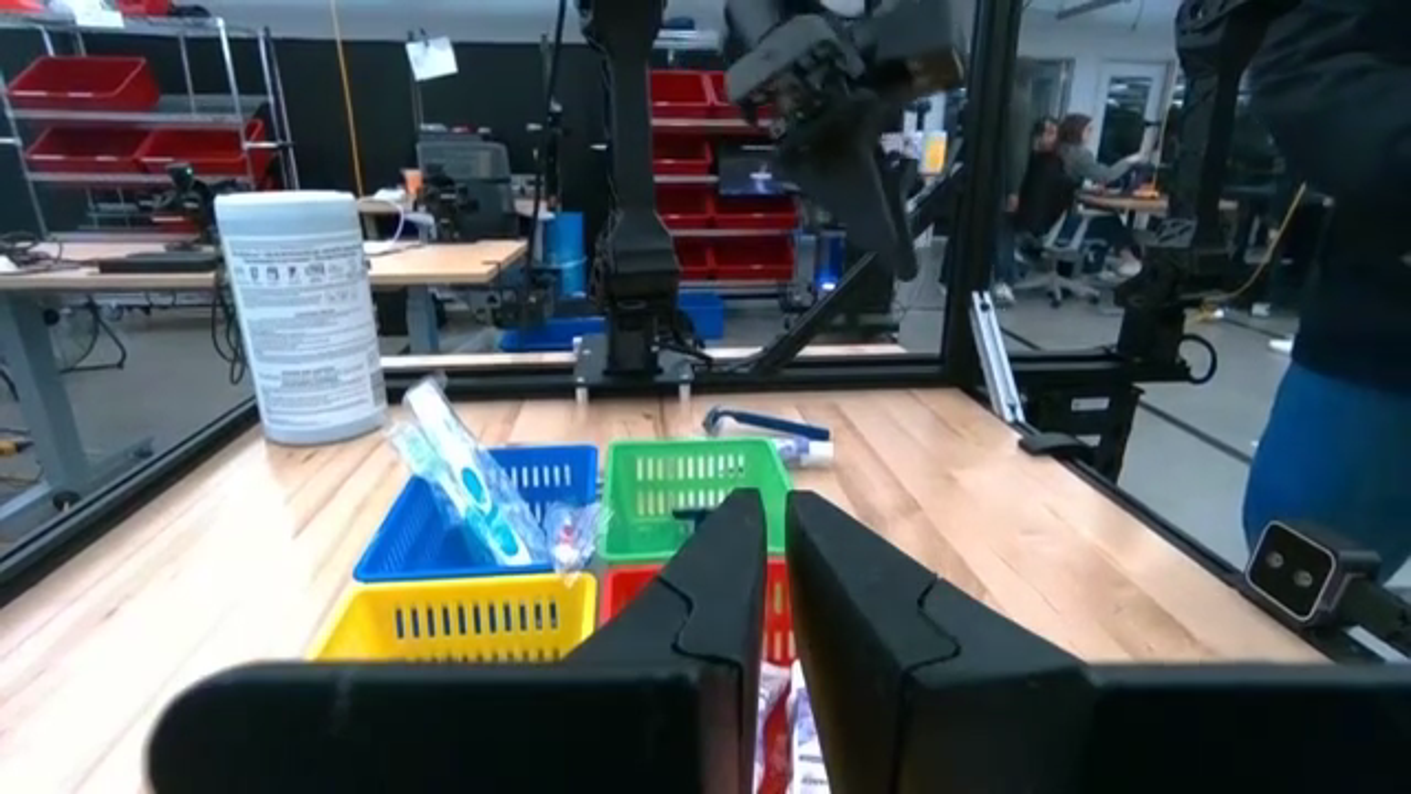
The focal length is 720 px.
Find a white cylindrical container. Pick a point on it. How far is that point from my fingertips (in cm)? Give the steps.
Where the fingertips would meet: at (777, 530), depth ≈ 11.0 cm
White cylindrical container: at (292, 232), depth ≈ 57.4 cm
Ahead = object depth - fingertip depth = 57.4 - 11.0 = 46.4 cm
Right of the fingertips ≈ -35.0 cm
Down from the fingertips ≈ -15.9 cm
Straight-line distance = √(ahead² + right² + down²) = √(46.4² + (-35.0)² + (-15.9)²) = 60.3 cm
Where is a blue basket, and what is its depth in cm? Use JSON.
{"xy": [419, 550], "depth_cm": 38.8}
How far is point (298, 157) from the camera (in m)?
3.801
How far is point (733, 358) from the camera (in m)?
0.811
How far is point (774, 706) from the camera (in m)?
0.303
